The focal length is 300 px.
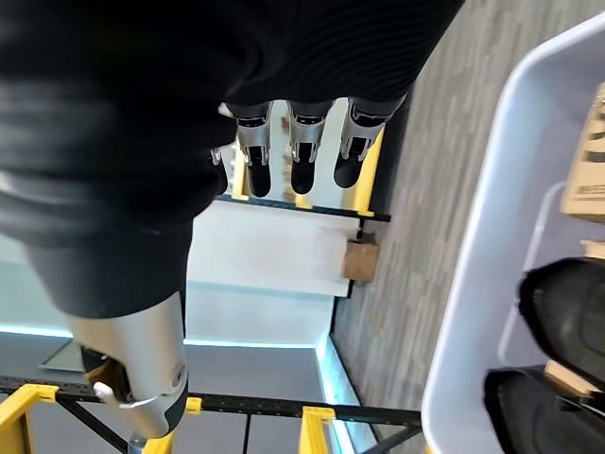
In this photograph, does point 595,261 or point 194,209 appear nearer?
point 194,209

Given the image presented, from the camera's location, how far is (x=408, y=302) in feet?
3.911

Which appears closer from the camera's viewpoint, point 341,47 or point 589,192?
point 341,47

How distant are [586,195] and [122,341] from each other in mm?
377

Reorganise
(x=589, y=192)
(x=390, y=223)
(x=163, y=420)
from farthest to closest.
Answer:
1. (x=390, y=223)
2. (x=589, y=192)
3. (x=163, y=420)

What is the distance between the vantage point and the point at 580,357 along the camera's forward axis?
0.964 ft

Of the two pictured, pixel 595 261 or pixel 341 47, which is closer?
pixel 341 47

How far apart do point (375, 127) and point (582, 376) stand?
0.335 meters

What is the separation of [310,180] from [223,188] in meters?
0.080

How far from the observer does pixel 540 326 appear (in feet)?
1.128

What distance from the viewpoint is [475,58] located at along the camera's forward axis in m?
1.019

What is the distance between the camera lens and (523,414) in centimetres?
37.0

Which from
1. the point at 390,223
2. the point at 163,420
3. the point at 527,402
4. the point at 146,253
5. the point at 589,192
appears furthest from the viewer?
the point at 390,223

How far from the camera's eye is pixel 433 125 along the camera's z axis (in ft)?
3.912

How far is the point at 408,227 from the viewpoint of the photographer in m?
1.266

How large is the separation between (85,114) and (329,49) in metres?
0.053

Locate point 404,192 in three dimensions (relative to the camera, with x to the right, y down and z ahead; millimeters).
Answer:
(517, -219, 1335)

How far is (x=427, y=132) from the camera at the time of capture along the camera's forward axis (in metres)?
1.223

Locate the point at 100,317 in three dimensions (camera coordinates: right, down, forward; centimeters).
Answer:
(-3.8, 1.5, 6.1)

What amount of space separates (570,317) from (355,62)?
390 millimetres

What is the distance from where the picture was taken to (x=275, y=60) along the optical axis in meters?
0.063

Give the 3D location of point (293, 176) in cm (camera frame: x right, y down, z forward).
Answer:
(0.3, -4.1, 18.8)

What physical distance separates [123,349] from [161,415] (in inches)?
0.98
